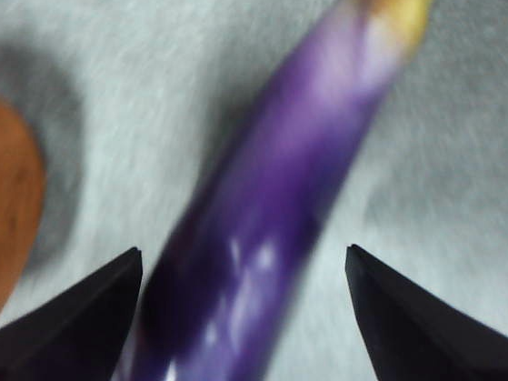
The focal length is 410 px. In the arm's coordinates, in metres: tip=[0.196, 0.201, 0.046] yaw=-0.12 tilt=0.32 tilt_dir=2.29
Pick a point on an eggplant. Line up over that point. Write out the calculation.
Eggplant: pixel (221, 287)
Where the gripper would land: (246, 259)
Gap right in the picture ≈ -0.001 m
Gap up in the picture ≈ 0.001 m
Picture right, in the arm's axes = (cos(yaw), sin(yaw)) = (cos(-0.12), sin(-0.12)) = (0.993, -0.120)
Picture up, in the arm's axes = (-sin(yaw), cos(yaw)) = (0.120, 0.993)
Move = gap right · picture right + gap up · picture up = -0.001 · (0.993, -0.120) + 0.001 · (0.120, 0.993) = (-0.001, 0.001) m
Goal = tip + move = (0.196, 0.201) + (-0.001, 0.001) = (0.195, 0.202) m
Length of the move = √((-0.001)² + 0.001²) = 0.001 m
Already lined up (within 0.02 m)? 0.001 < 0.02, so yes
